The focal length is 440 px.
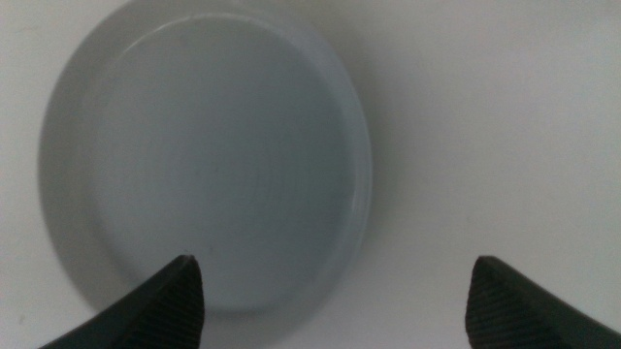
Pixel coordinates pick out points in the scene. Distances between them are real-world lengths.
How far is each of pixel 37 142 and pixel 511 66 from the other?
0.27 metres

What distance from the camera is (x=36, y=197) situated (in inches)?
10.59

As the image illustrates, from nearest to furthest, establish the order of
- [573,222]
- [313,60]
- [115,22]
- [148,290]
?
[148,290]
[573,222]
[313,60]
[115,22]

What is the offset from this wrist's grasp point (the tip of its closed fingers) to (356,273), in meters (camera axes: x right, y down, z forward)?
(0.017, 0.020, 0.108)

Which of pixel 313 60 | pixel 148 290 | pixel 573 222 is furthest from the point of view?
pixel 313 60

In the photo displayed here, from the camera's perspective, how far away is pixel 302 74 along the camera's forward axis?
0.754ft

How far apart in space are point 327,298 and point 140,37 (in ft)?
0.58

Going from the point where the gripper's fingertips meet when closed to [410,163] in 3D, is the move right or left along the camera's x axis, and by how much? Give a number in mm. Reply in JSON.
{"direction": "right", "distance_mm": 43}

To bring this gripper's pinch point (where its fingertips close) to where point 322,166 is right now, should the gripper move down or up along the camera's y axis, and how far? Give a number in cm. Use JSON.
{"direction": "up", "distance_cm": 3.5}

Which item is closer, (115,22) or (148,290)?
(148,290)

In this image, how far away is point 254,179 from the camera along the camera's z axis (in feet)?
0.77

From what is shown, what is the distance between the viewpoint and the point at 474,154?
0.21 metres

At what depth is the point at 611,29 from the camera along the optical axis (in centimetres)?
19.5

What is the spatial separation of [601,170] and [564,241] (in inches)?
1.42

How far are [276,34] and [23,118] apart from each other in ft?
0.54

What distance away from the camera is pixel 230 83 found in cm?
23.8

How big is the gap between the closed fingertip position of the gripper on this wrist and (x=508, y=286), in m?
0.04

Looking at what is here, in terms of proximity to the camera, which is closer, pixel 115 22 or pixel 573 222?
pixel 573 222

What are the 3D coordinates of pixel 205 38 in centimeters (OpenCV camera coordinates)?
(-5.7, -7.4, 24.0)

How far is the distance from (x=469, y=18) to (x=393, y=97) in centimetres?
5.0

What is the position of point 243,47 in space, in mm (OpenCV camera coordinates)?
(-36, -68, 236)

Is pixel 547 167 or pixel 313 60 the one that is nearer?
pixel 547 167

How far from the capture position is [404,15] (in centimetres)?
21.7

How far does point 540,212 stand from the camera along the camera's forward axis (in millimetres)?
204

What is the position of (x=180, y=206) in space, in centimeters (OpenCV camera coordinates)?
(-7.2, 1.9, 24.4)

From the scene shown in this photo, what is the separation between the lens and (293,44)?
0.23m

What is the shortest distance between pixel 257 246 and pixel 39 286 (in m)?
0.14
